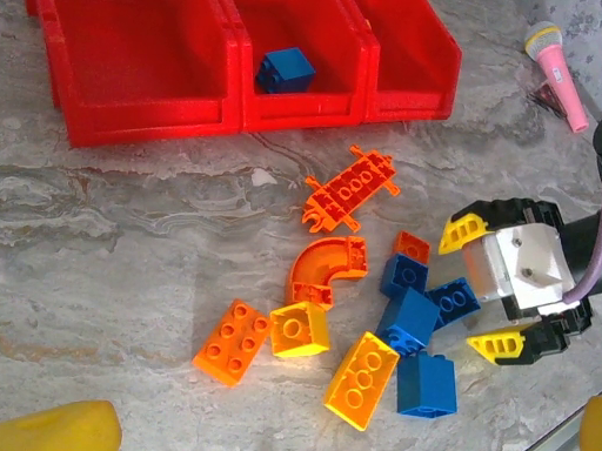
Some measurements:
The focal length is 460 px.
(1) When the gripper slides sideways to push the orange brick at pixel [236, 338], which side of the gripper leads, left or right, from the camera's view?
Solution: left
(2) If a detector's box for the yellow lego at pixel [356, 386] landed squarely on the orange brick at pixel [236, 338], is the box displaced to the right or left of where it belongs?
Solution: left
